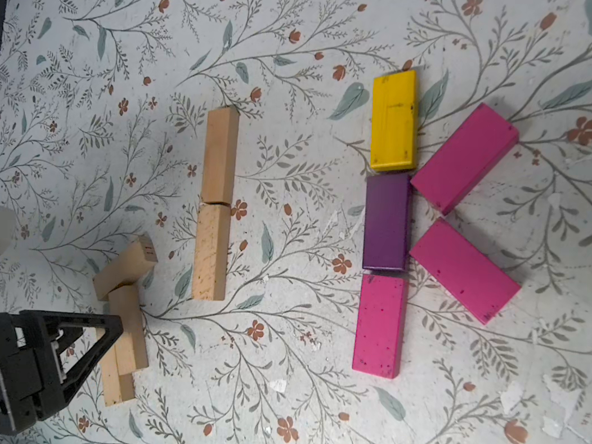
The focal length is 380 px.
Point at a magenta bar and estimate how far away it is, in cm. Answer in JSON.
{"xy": [380, 327], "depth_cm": 24.6}
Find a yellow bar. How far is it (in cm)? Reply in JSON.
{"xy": [393, 121], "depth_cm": 25.3}
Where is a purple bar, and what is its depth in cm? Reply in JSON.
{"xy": [386, 223], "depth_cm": 25.0}
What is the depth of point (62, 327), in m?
0.284
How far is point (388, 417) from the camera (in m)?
0.253
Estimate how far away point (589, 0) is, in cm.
22.0
